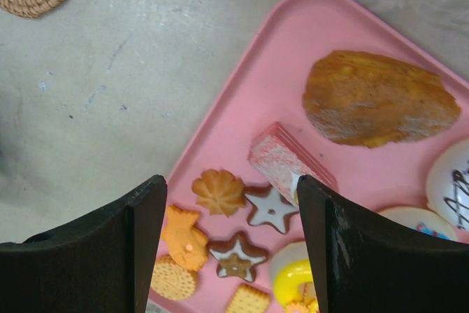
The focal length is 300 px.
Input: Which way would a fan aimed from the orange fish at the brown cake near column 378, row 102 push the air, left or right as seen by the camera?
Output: Right
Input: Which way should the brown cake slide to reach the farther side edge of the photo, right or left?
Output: Left
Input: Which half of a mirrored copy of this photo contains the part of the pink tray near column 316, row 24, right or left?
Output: Left
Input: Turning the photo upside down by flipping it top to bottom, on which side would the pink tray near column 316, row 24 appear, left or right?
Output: Right
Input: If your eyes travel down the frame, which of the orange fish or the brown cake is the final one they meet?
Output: The orange fish
